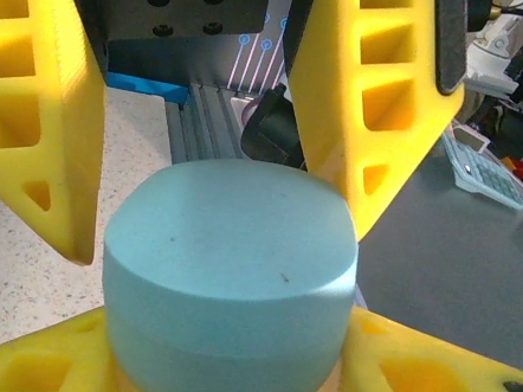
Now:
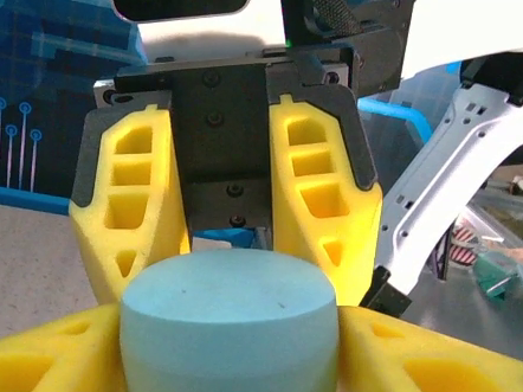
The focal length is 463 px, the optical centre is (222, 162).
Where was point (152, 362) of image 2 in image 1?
moved
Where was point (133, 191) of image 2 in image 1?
moved
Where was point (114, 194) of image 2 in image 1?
moved
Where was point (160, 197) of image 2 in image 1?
moved
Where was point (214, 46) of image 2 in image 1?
out of view
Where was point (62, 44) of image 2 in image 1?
out of view
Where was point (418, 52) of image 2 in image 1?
out of view
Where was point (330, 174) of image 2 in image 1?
moved
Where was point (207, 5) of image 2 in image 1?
out of view
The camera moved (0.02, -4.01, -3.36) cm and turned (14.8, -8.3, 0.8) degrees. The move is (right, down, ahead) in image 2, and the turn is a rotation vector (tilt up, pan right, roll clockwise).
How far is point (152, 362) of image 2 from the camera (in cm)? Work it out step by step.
Same point in image 1: it moved, so can't triangulate
Depth by eye ≈ 7.0 cm
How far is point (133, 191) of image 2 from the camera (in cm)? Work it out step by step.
Same point in image 1: it moved, so can't triangulate
Depth by eye ≈ 12.1 cm
